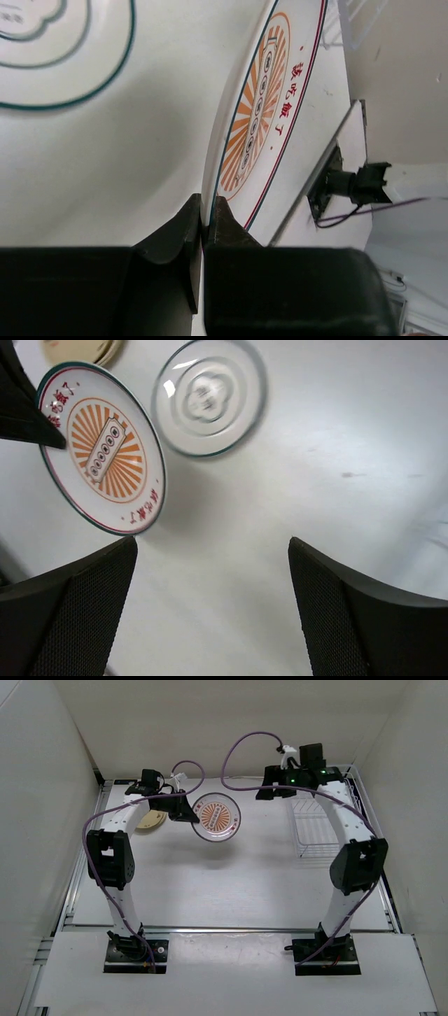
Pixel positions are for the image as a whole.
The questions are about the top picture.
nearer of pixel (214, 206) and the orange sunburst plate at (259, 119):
Pixel (214, 206)
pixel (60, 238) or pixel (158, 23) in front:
Pixel (60, 238)
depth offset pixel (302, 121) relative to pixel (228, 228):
0.46 m
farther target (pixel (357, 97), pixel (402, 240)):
Pixel (402, 240)
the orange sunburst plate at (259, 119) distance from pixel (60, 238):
0.20 m
